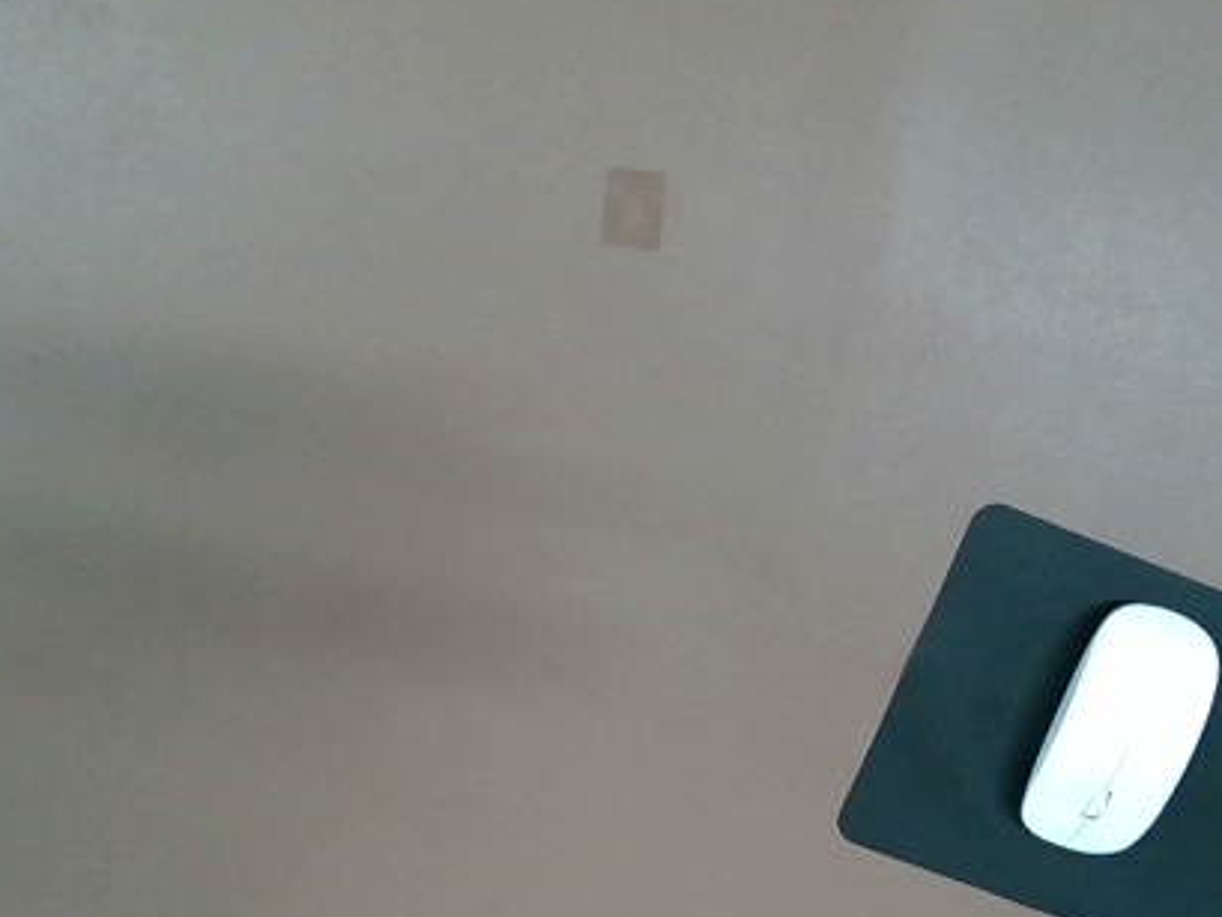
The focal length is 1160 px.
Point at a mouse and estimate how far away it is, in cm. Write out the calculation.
Pixel: (1130, 718)
Edges: (1074, 850), (1175, 613)
Size in the image = sqrt((1175 - 1074)**2 + (850 - 613)**2) = 258 px
True size ~ 10.9 cm
Depth = focal length * true size / size in the image = 1160 * 10.9 / 258 = 49.0 cm
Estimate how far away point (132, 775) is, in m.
0.510
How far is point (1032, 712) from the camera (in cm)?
50.1
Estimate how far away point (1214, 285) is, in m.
0.463
